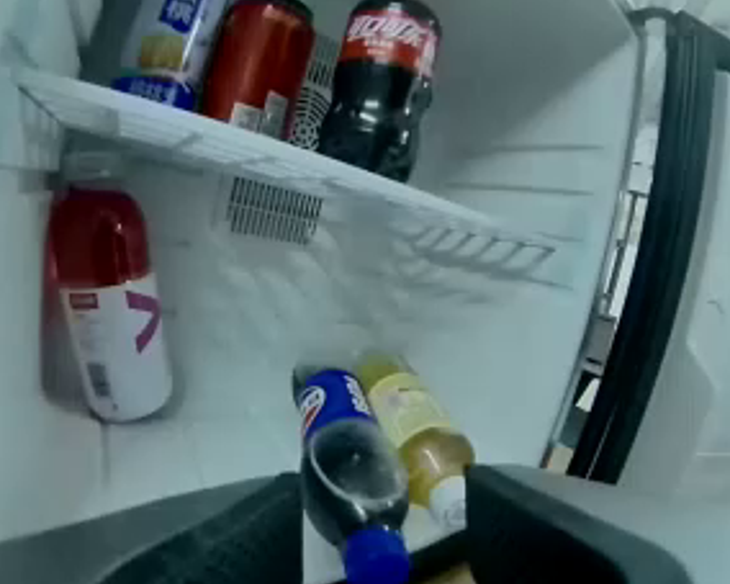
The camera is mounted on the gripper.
the white fridge floor at (201, 446) z distance from camera (metres): 0.276
the spot at pixel (415, 433) depth (from camera) (metres): 0.299
the spot at pixel (453, 351) z distance from camera (metres): 0.394
the spot at pixel (481, 322) compared to the spot at pixel (391, 145), nearer: spot at pixel (391, 145)
